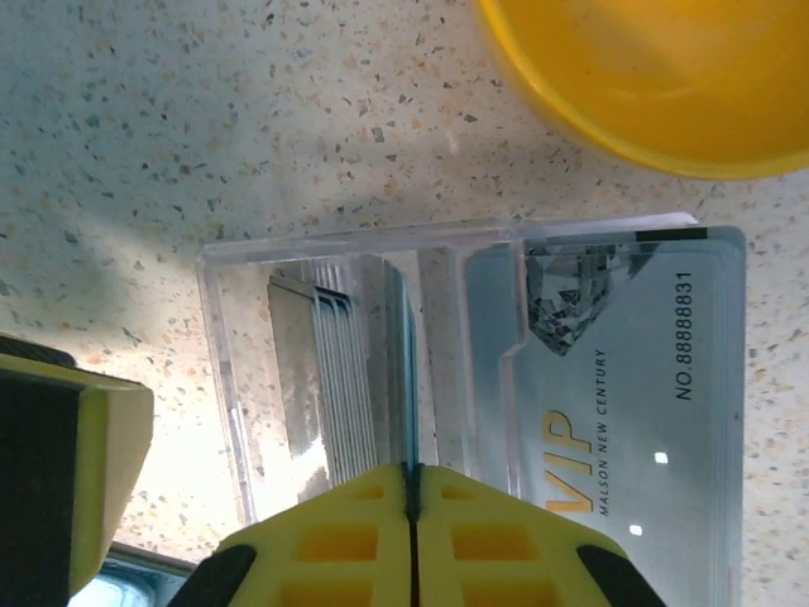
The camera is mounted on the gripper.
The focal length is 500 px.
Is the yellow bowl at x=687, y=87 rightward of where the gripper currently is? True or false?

True.

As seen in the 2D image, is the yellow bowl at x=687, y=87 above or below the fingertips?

Above.

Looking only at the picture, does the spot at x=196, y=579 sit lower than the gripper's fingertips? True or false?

True.

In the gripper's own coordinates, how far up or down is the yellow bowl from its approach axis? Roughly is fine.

Up: 67 mm.

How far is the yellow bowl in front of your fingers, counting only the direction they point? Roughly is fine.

About 87 mm.

